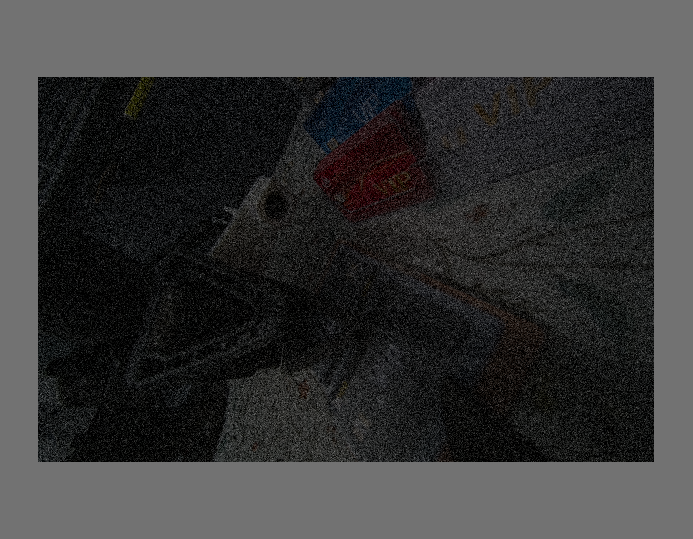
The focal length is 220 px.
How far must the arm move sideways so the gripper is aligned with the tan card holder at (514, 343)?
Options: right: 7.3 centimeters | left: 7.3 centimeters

right: 7.3 centimeters

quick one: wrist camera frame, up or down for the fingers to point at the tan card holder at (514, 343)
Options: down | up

up

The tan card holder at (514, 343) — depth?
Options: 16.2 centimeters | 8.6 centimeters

8.6 centimeters

